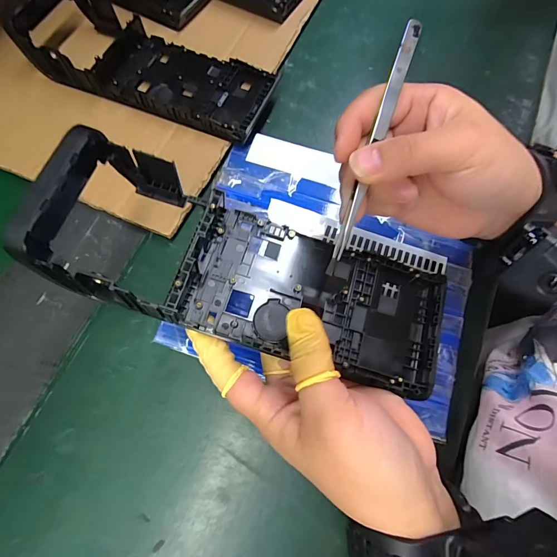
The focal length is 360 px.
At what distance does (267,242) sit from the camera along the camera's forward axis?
0.708 feet

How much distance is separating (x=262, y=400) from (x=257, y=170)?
191 mm

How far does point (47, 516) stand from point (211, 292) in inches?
6.71

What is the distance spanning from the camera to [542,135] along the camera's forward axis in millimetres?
612

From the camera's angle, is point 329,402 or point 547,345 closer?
point 329,402

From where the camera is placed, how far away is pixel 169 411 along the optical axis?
238 mm

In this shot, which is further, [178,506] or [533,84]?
[533,84]

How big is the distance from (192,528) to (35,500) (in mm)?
98

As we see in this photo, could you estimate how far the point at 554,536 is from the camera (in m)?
0.130

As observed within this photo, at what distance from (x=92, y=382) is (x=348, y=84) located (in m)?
0.338

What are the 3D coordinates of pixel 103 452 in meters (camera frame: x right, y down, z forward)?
(-0.110, 0.110, 0.229)

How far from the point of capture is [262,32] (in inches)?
13.99

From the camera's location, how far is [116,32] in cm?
34.5

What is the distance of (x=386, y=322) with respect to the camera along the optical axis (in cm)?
21.0

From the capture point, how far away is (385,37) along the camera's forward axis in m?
0.376

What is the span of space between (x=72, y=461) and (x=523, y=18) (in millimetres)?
607

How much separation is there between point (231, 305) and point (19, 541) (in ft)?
0.626

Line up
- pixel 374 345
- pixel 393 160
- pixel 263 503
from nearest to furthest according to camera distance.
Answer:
pixel 393 160, pixel 374 345, pixel 263 503

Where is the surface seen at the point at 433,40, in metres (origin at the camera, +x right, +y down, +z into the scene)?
(0.159, -0.244, 0.373)

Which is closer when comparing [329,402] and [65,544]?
[329,402]

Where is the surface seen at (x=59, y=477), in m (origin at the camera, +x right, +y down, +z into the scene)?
(-0.136, 0.123, 0.225)

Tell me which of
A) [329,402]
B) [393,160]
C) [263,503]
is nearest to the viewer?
[329,402]

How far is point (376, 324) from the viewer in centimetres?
20.8
